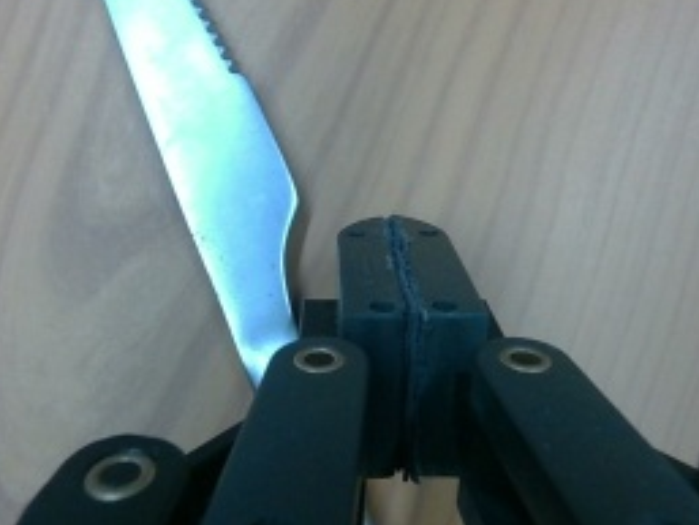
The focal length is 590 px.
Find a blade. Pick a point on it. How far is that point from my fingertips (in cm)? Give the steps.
Where the fingertips would meet: pixel (398, 301), depth ≈ 11.2 cm
Blade: pixel (227, 170), depth ≈ 11.5 cm
Ahead = object depth - fingertip depth = 11.5 - 11.2 = 0.3 cm
Right of the fingertips ≈ -3.3 cm
Down from the fingertips ≈ -2.6 cm
Straight-line distance = √(ahead² + right² + down²) = √(0.3² + (-3.3)² + (-2.6)²) = 4.2 cm
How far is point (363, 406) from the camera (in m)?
0.067
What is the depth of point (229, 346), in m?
0.114
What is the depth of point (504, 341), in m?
0.079
